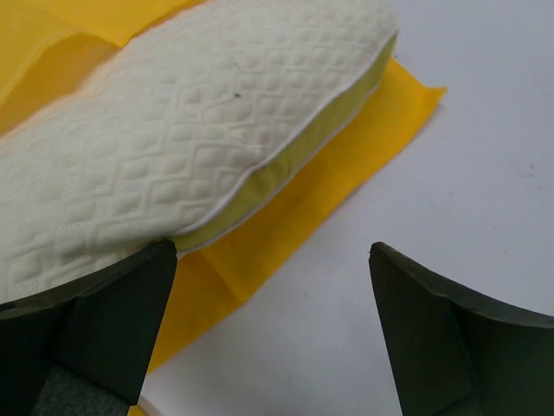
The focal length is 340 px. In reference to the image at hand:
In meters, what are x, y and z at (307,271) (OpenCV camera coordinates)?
(0.019, 0.051, 0.270)

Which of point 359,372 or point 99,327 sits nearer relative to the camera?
point 99,327

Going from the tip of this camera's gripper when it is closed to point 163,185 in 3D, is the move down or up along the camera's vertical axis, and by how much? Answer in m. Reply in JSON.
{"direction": "up", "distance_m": 0.029}

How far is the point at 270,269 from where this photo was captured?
0.879ft

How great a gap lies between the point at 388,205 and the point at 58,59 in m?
0.31

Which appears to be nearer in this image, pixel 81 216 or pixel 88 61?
pixel 81 216

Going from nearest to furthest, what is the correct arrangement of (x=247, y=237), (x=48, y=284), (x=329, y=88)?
(x=48, y=284)
(x=329, y=88)
(x=247, y=237)

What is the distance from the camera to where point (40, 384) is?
7.0cm

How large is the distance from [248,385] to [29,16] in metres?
0.37

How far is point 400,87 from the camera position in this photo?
331 mm

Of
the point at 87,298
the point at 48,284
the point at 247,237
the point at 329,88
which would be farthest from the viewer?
the point at 247,237

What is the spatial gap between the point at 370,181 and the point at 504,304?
0.23 meters

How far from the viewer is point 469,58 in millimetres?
344

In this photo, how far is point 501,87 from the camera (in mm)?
337

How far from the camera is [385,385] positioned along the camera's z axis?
0.25 metres

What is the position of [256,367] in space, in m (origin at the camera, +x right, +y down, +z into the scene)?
(-0.020, 0.117, 0.247)

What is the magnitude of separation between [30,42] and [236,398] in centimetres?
34.4

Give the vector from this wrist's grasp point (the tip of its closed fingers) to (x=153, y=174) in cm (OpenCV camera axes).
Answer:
(-5.2, -3.4, 0.3)

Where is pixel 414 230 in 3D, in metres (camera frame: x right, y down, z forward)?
(0.110, 0.020, 0.288)

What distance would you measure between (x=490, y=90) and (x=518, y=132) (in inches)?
1.94

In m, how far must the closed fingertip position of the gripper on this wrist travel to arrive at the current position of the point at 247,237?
0.12

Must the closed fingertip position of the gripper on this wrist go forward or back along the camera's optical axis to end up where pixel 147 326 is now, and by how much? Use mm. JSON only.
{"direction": "back", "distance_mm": 28}

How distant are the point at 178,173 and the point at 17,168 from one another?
80 mm

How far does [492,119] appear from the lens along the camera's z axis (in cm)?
32.6

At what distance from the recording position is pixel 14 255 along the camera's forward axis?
13.9 cm

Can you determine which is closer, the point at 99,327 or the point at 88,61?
the point at 99,327

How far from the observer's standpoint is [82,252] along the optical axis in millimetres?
142
